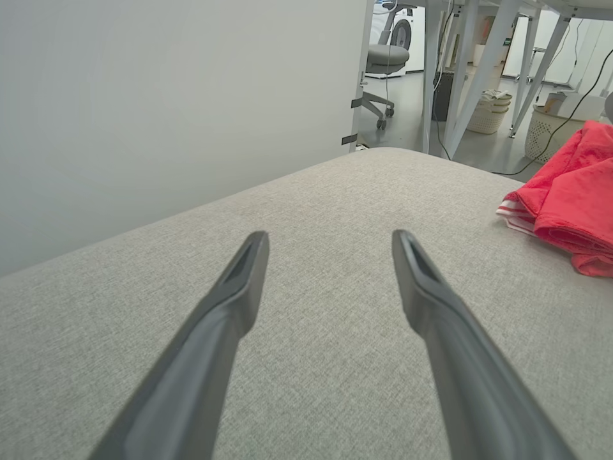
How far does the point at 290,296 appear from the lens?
230mm

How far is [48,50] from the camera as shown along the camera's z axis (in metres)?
0.371

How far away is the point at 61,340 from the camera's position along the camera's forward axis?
0.192m

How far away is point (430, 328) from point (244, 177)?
629 mm

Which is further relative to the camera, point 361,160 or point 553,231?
point 361,160

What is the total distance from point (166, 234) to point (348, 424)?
236 millimetres

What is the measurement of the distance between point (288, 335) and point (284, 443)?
0.062m

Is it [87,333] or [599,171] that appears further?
[599,171]

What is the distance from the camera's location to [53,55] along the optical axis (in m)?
0.376

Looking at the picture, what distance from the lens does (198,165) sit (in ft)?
1.906

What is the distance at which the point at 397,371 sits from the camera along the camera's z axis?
0.184 metres

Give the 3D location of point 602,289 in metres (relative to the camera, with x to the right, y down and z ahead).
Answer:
(0.268, 0.055, 0.266)

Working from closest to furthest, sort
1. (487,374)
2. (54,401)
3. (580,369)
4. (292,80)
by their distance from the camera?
1. (487,374)
2. (54,401)
3. (580,369)
4. (292,80)

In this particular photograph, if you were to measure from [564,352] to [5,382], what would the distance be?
34.4 centimetres

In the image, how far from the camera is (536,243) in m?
0.316

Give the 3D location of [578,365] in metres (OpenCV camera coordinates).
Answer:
(0.184, 0.092, 0.200)

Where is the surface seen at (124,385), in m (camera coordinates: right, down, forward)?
(-0.097, 0.083, 0.169)

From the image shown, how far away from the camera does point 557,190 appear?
0.316 metres

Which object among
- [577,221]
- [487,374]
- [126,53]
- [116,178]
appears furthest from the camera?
[116,178]

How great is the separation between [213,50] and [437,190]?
423 millimetres

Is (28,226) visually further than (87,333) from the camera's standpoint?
Yes

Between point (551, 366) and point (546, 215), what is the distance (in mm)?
162

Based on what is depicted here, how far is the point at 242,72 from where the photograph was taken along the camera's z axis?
562mm
